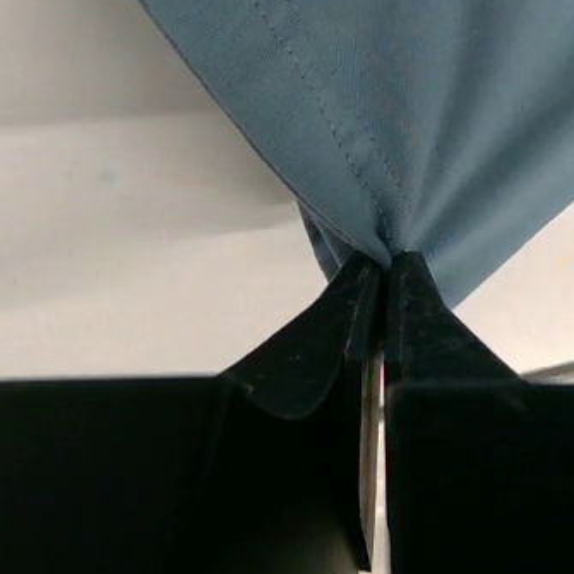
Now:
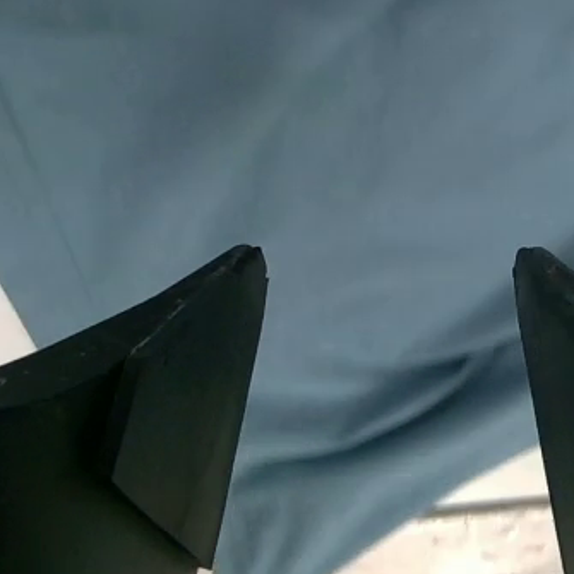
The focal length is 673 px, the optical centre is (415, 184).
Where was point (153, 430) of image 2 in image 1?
on the gripper
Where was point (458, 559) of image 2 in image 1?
hidden
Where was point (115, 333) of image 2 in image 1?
on the gripper
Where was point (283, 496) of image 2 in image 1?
hidden
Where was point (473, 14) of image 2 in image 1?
out of view
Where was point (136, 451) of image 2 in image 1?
on the gripper
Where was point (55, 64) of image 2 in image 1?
out of view
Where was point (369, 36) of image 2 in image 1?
out of view
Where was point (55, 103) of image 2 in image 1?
out of view
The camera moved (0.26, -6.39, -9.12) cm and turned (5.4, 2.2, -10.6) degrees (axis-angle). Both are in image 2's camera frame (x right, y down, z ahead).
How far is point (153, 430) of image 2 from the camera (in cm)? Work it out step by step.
Same point in image 1: it moves with the camera, so can't triangulate
Depth ≈ 8.7 cm
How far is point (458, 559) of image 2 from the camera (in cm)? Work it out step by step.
Same point in image 1: hidden, so can't triangulate
Depth ≈ 43.8 cm
